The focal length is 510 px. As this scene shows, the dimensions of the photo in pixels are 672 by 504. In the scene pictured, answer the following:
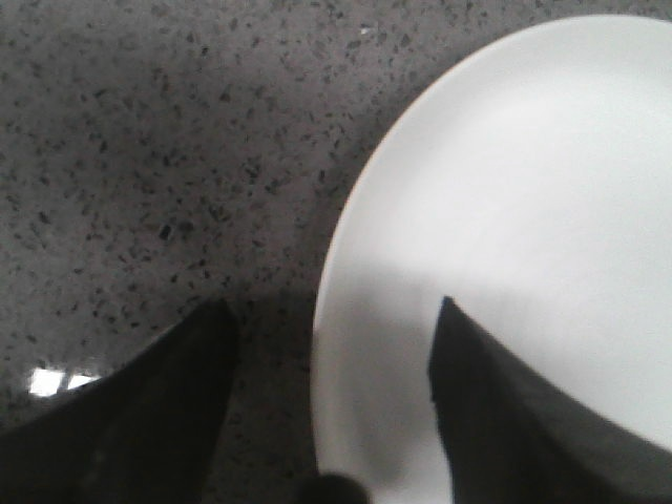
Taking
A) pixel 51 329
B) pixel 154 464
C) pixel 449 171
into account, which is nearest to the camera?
pixel 154 464

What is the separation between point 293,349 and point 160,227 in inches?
1.81

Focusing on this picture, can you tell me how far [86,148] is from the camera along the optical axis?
0.128 meters

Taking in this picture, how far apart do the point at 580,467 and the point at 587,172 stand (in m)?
0.117

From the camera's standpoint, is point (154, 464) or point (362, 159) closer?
point (154, 464)

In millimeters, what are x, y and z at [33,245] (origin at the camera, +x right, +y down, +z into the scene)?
(-72, 4, 123)

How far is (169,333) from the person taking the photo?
102 mm

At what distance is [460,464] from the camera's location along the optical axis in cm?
10.2

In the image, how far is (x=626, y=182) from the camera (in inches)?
6.46

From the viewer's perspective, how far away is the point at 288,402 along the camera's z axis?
13.2 cm

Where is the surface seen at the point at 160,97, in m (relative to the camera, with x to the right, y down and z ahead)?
(-0.046, -0.034, 0.134)

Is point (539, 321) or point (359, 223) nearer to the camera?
point (359, 223)

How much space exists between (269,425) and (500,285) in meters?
0.075

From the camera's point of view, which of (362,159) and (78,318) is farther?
(362,159)

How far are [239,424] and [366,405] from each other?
33mm

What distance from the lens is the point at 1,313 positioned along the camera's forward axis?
120 mm

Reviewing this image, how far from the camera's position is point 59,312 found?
122 millimetres

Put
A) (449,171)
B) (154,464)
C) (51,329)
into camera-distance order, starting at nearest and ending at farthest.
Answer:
(154,464) → (51,329) → (449,171)

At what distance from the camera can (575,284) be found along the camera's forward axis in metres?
0.156

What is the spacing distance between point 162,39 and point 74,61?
0.87 inches

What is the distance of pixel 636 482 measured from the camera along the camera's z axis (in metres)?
0.061

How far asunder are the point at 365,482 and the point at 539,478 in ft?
0.219

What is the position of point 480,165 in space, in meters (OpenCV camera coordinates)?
(0.041, -0.018, 0.149)
